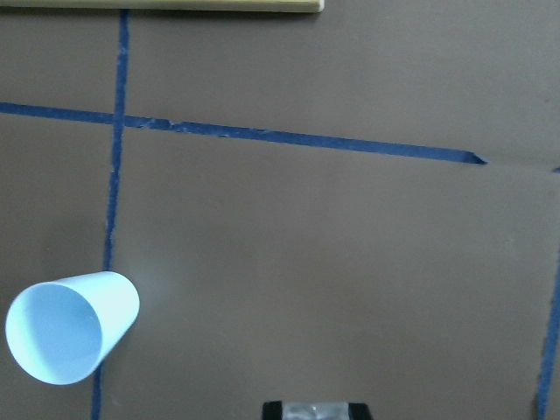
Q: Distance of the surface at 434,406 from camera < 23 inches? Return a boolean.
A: True
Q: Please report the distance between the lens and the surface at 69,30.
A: About 14.3 inches
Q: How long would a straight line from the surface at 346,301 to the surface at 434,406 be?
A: About 4.7 inches
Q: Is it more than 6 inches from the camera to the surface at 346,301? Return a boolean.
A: True
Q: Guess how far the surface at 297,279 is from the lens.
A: About 14.1 inches
